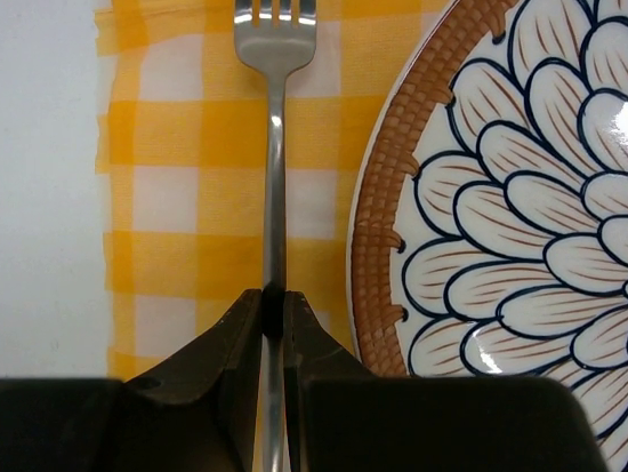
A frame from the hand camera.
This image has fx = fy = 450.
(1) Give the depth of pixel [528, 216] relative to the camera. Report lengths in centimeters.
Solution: Close to 13.7 cm.
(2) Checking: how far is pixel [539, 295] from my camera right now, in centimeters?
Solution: Approximately 13.7 cm.
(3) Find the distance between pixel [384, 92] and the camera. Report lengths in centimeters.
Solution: Roughly 15.1 cm from the viewpoint.
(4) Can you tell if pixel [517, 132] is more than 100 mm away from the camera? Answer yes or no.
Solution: Yes.
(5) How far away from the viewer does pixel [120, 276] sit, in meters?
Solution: The camera is 0.176 m from pixel [120, 276].
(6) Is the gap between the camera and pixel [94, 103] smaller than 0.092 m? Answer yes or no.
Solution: No.
